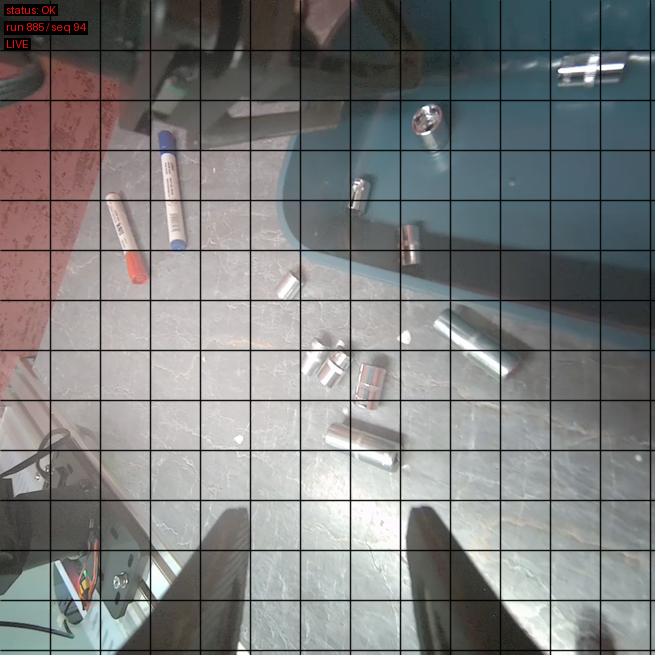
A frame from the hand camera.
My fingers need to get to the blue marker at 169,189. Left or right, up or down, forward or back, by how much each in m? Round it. 0.17 m to the left, then 0.03 m up, then 0.35 m forward
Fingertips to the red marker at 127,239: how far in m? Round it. 0.42 m
